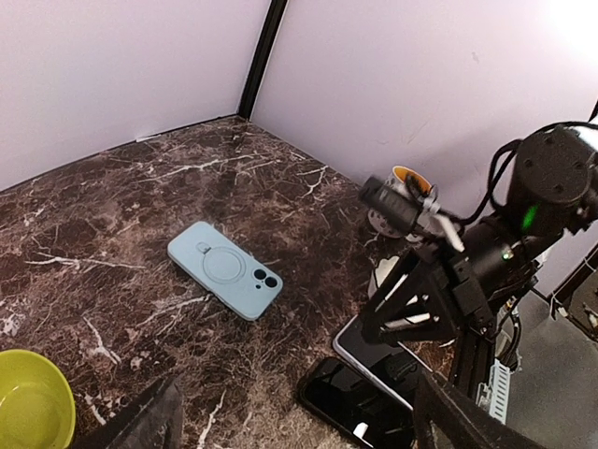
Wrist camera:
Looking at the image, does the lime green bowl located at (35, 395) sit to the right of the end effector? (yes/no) No
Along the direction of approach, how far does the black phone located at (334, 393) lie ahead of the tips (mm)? 159
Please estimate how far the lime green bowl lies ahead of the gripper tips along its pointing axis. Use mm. 59
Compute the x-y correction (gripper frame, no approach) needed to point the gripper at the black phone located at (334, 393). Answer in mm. 46 right, 217 down
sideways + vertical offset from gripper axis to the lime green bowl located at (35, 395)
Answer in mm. 243 left, 142 down
